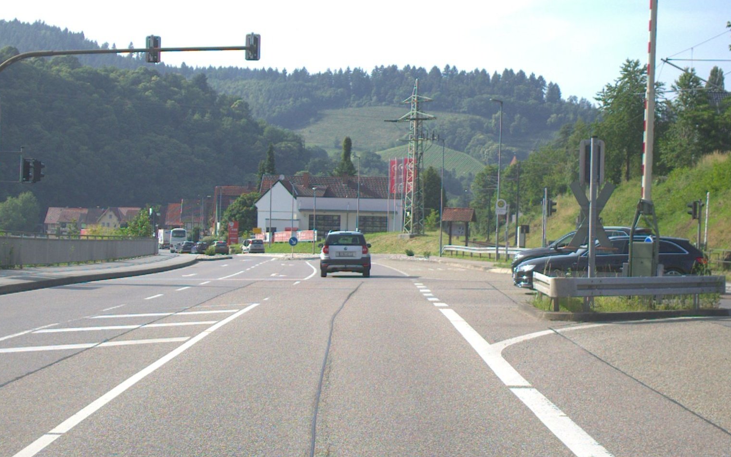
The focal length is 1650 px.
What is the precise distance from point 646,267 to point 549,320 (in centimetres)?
346

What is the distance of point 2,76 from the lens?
49.0 m

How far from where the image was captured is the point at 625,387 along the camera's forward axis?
15.7 metres

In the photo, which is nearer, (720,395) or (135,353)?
(720,395)

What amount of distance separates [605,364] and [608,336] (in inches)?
178

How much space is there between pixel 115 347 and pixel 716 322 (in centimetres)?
1097

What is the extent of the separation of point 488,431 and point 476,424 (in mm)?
474

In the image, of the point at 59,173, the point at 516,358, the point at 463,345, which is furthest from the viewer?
the point at 59,173

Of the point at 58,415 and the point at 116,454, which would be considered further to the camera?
the point at 58,415

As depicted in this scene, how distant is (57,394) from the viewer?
1440 centimetres

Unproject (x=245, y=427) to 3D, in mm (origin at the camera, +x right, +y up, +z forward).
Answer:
(-895, -1481, 12320)

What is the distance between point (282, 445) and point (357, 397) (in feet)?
10.8

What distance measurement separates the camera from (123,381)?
617 inches

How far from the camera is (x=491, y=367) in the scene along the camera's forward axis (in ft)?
58.5

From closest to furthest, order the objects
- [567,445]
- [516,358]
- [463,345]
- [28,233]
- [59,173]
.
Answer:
[567,445]
[516,358]
[463,345]
[59,173]
[28,233]

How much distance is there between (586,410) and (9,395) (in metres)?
4.98

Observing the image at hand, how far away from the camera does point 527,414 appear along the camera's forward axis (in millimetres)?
13334

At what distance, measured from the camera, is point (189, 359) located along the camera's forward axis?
1852 cm

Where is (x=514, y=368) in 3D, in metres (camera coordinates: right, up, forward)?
(1.60, -1.49, 17.82)

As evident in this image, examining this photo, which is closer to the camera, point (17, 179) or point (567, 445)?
point (567, 445)

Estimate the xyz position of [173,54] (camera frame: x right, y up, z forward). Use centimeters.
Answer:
(-572, 516, 4901)

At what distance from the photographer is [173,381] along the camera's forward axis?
1582cm

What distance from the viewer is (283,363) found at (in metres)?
18.2
